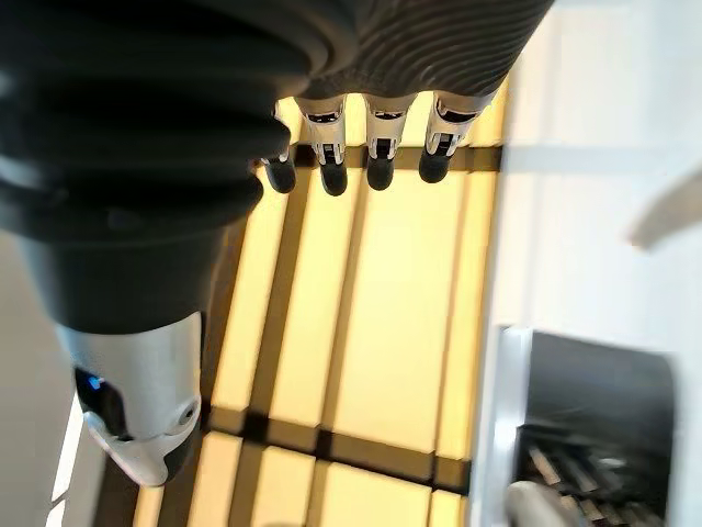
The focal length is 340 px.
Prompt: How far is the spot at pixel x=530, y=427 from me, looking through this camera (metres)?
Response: 0.385 m

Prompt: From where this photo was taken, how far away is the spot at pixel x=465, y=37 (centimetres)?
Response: 6.3 cm

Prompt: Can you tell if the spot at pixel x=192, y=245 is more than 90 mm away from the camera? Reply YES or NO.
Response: NO

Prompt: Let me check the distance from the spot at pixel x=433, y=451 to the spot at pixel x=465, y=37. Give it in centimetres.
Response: 60.7 cm

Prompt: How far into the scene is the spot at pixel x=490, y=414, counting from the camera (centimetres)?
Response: 42.9 cm

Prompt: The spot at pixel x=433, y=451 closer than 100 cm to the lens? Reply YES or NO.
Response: YES

